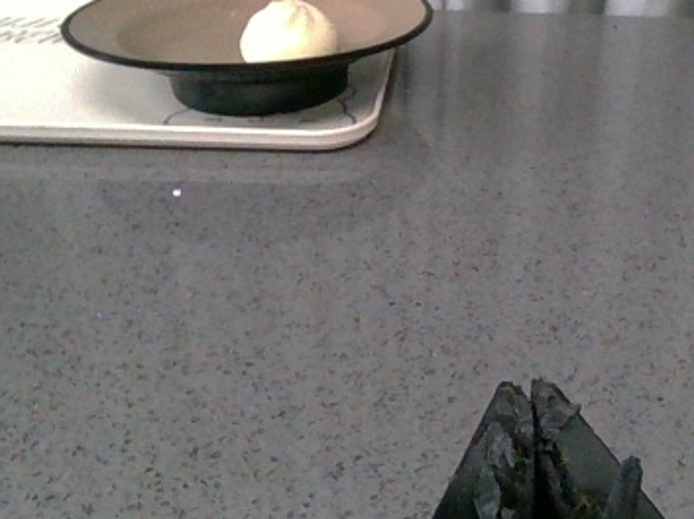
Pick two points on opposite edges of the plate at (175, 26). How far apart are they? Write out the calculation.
Actual size ≈ 19.0 cm
Edge pixels: (67, 43), (405, 43)
Apparent size = 405 - 67 = 338 px
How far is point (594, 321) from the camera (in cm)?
30.9
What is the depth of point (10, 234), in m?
0.36
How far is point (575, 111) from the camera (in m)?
0.50
